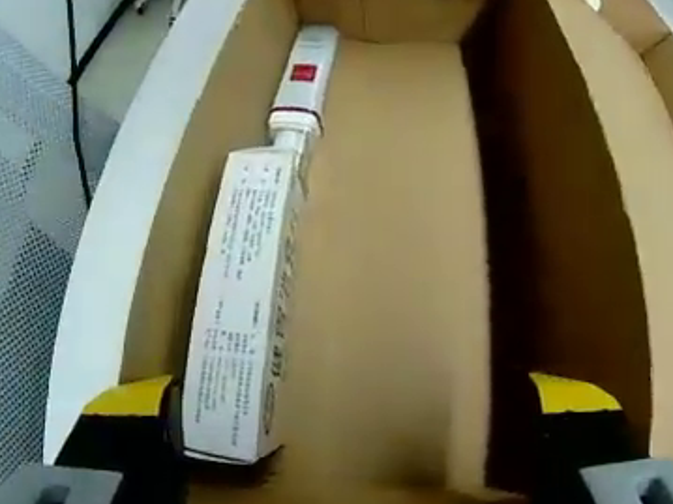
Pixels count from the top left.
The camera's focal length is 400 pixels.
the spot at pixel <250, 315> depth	5 in
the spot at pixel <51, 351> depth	9 in
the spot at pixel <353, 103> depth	9 in
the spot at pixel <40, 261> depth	9 in
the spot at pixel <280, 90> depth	8 in
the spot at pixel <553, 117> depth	6 in
